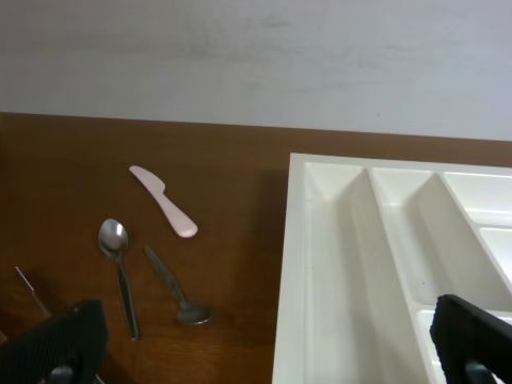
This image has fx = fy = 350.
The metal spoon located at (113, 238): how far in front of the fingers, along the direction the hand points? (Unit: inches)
8.7
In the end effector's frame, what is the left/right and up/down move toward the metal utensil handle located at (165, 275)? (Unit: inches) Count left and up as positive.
[3.9, -5.5]
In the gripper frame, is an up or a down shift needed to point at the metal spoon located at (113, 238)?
down
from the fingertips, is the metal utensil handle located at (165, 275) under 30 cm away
yep
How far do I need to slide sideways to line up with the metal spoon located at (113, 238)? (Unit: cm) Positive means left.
16.0
